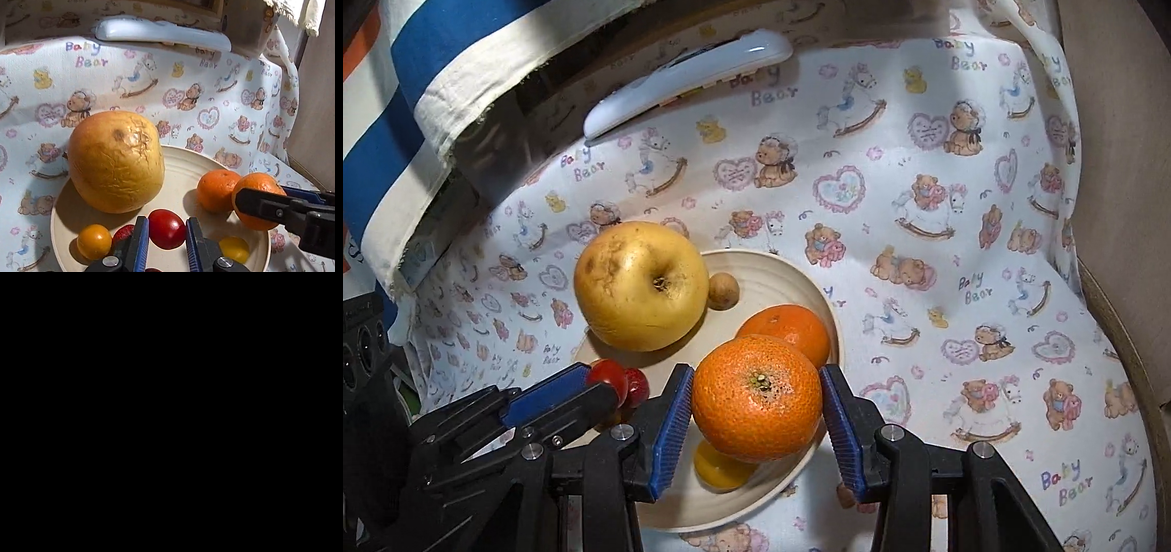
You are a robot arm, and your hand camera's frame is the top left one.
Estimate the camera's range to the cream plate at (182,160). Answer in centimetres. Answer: Roughly 24.3 cm.
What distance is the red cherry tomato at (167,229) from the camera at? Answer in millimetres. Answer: Estimated at 109 mm.
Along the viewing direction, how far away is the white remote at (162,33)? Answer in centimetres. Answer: Maybe 17.1 cm.
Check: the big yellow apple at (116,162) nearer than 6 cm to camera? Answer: no
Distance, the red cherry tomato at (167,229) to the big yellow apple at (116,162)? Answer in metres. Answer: Somewhere around 0.055 m.
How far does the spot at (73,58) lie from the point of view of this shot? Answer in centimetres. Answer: 14.8 cm, roughly.
